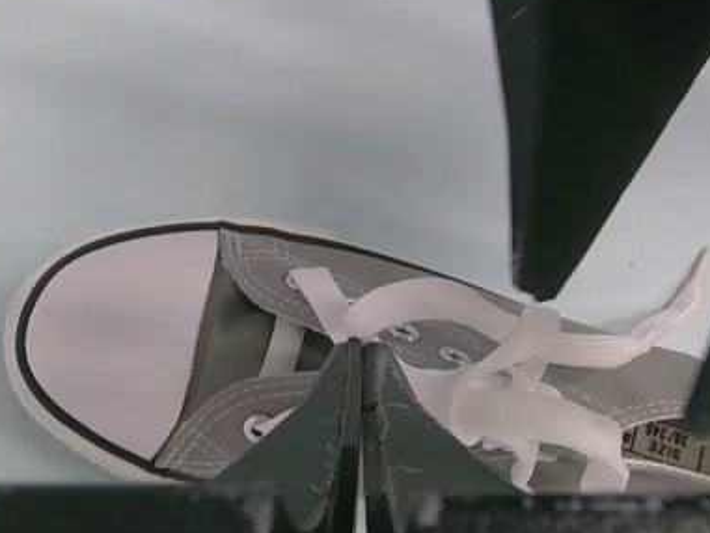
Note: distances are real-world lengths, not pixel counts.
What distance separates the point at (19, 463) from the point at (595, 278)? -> approx 0.215 m
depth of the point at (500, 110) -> 0.293 m from the camera.
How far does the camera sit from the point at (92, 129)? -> Approximately 0.265 m.
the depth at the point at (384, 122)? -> It's 0.283 m away.
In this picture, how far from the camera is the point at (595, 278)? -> Close to 0.281 m.
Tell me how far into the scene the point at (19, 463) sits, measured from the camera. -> Somewhere near 0.233 m.
